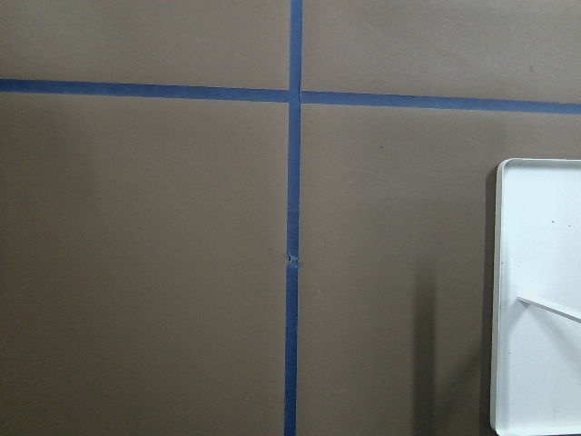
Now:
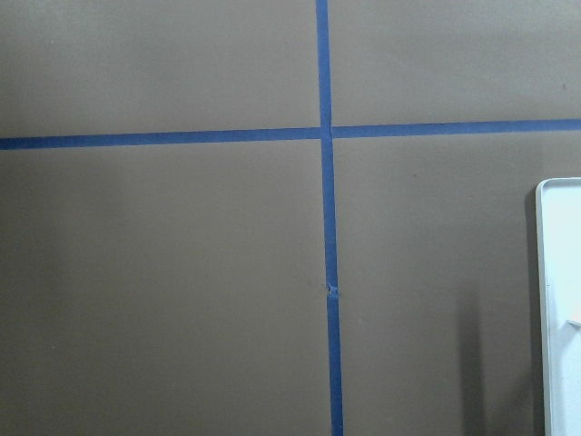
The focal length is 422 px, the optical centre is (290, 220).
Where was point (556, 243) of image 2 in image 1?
[512, 223]
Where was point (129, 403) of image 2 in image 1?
[72, 371]
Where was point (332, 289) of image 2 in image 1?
[292, 258]
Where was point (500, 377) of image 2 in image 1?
[452, 351]
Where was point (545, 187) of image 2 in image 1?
[506, 167]
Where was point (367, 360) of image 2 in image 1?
[323, 331]
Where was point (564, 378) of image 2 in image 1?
[511, 353]
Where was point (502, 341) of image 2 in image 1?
[456, 315]
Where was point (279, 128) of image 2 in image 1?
[245, 88]
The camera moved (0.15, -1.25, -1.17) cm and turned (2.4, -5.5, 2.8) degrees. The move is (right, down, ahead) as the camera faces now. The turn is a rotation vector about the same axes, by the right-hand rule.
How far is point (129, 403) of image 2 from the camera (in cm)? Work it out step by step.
In image 1: (72, 371)
Lens distortion: small
With the camera's turn undone = (72, 371) rotated by (-2.4, 5.5, -2.8) degrees = (126, 394)
Shift in y = 394 - 403 = -9 px, too small to triangulate
Estimated depth ~ 35.1 cm
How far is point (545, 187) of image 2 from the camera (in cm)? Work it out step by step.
In image 1: (506, 167)
Lens distortion: small
With the camera's turn undone = (506, 167) rotated by (-2.4, 5.5, -2.8) degrees = (556, 170)
Shift in y = 170 - 187 = -17 px
Pixels from centre = 170 - 220 = -50 px
Depth = (focal length * move down - pixels from centre * move ahead) / shift = (422 * (-1.25) - (-50) * (-1.17)) / (-17) = (-527.5 - 58.5) / (-17) = -586 / (-17) = 34.5 cm
